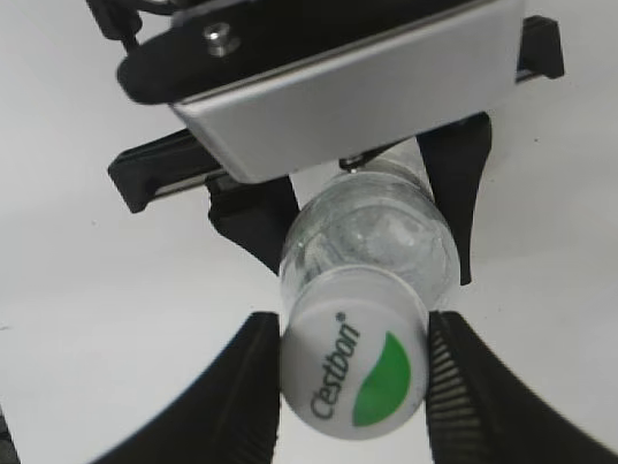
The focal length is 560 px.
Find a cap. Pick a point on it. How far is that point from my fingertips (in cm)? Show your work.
Where the fingertips would meet: at (355, 354), depth ≈ 12.1 cm
Cap: at (352, 370), depth ≈ 11.7 cm
Forward = object depth − fingertip depth = 11.7 − 12.1 = -0.4 cm
Right of the fingertips ≈ -0.1 cm
Down from the fingertips ≈ 0.2 cm
Straight-line distance = √(forward² + right² + down²) = √((-0.4)² + (-0.1)² + 0.2²) = 0.5 cm
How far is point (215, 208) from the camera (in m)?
0.20
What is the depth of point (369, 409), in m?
0.12
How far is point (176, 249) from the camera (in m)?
0.31
